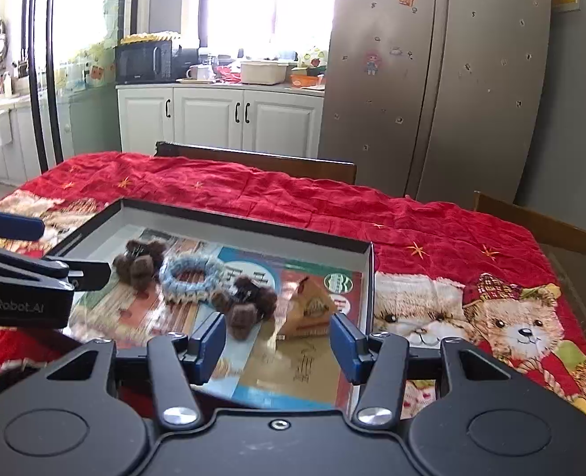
Estimate the true distance between pixel (21, 65) and pixel (531, 205).
Answer:
~432.3 cm
What is the distance between the camera and pixel (253, 446)?
Answer:
I'd estimate 4.8 cm.
Depth reading at pixel (348, 209)?
Answer:
Around 49.1 cm.
So how far away from us is pixel (129, 90) in this picture?
Answer:
About 175.8 cm from the camera.
Tell me if pixel (21, 65) is beyond 100 cm from the camera. Return a boolean.
Answer:
true
Order pixel (96, 248) and pixel (152, 147) by distance to the camera: which is closest?
Answer:
Pixel (96, 248) is in front.
Quick sanity check: pixel (531, 205) more than 200 cm out from the camera? Return a boolean.
Answer:
false
